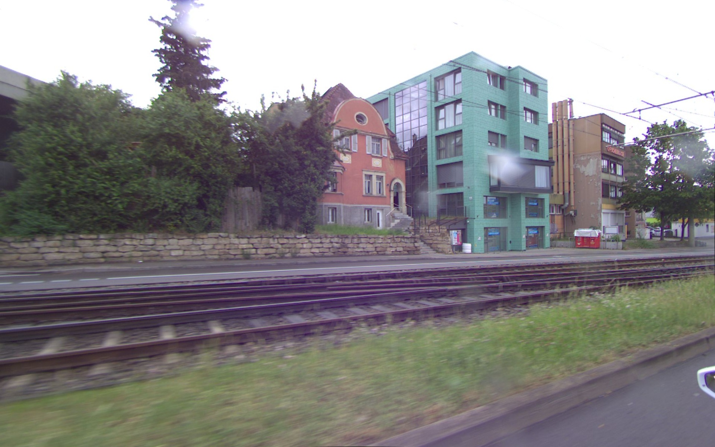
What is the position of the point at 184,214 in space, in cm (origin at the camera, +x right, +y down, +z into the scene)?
(-889, -55, 1853)

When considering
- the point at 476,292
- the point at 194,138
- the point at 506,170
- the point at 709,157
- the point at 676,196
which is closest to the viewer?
the point at 476,292

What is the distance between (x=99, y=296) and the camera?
24.2 feet

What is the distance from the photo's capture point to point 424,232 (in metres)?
28.2

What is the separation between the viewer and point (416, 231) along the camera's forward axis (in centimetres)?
2884

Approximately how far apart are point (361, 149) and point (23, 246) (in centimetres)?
2241

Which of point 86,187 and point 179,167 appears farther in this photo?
point 179,167

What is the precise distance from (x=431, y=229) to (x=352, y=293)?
23.0m

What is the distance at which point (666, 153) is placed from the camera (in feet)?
148

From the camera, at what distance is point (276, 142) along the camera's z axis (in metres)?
19.9

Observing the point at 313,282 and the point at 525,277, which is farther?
the point at 525,277

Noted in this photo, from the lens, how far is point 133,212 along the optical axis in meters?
17.7

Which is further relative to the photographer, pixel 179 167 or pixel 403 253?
pixel 403 253

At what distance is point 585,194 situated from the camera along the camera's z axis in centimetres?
4765

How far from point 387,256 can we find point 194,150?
11.9 meters

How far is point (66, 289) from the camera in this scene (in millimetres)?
8418

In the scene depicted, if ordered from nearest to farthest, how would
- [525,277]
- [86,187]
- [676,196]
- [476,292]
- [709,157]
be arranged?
[476,292]
[525,277]
[86,187]
[676,196]
[709,157]

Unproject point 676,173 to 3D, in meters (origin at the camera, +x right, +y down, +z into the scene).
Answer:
(38.81, -6.24, 45.05)

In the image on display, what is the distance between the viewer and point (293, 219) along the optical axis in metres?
22.4

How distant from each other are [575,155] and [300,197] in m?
42.2

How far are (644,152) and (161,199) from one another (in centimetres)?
5411

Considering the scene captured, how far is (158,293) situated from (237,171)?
13235 millimetres

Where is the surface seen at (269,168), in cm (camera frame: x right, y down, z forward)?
(-512, -315, 2072)
